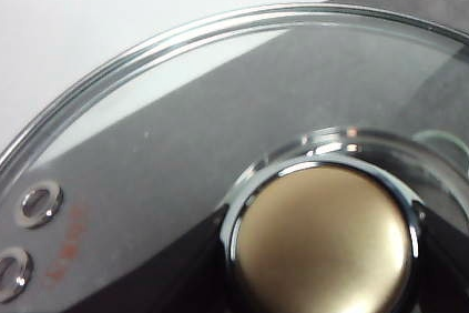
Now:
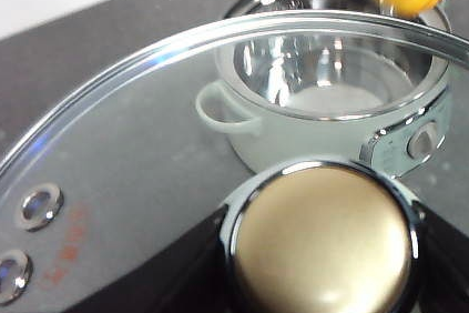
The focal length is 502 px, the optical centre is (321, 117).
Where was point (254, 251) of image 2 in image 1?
moved
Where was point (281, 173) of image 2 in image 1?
moved
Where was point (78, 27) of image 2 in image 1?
hidden
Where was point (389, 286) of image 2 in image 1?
moved
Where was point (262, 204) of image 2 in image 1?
moved
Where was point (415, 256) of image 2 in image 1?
on the gripper
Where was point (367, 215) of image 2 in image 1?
moved
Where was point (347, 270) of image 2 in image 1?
moved
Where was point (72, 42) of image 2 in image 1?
hidden
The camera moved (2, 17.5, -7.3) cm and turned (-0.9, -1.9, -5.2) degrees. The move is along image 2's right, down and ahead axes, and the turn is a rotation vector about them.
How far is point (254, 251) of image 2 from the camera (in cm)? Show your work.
In image 1: it moved, so can't triangulate
Estimated depth ≈ 10.1 cm
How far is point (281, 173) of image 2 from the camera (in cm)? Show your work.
In image 1: it moved, so can't triangulate
Estimated depth ≈ 11.3 cm
